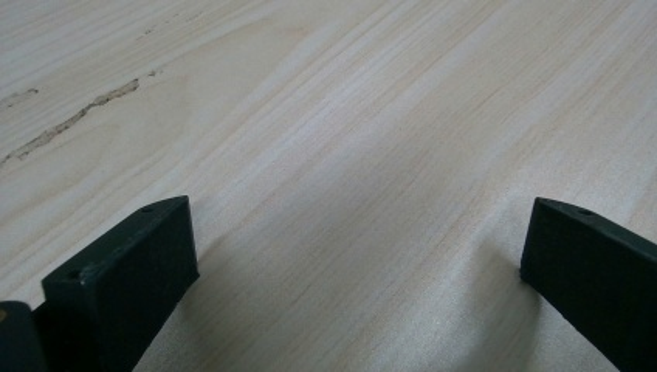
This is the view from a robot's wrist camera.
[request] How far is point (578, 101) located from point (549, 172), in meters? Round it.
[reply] 0.04
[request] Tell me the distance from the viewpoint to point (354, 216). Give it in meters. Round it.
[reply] 0.11
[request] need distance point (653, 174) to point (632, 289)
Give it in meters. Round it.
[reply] 0.08
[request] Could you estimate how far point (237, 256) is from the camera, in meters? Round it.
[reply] 0.10
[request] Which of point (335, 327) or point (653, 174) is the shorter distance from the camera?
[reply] point (335, 327)
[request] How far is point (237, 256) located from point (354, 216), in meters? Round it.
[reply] 0.04
